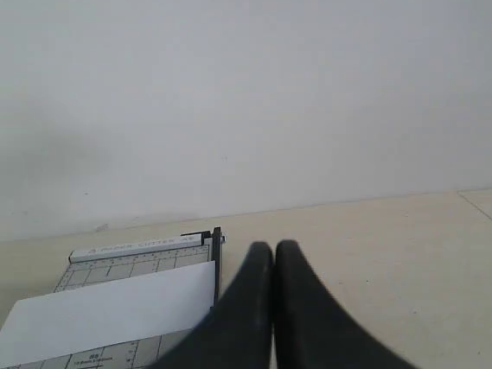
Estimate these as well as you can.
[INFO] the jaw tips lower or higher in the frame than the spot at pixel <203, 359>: higher
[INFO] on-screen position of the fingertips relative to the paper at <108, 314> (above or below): above
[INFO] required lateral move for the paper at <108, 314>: left
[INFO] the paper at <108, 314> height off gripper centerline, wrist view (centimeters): down 23
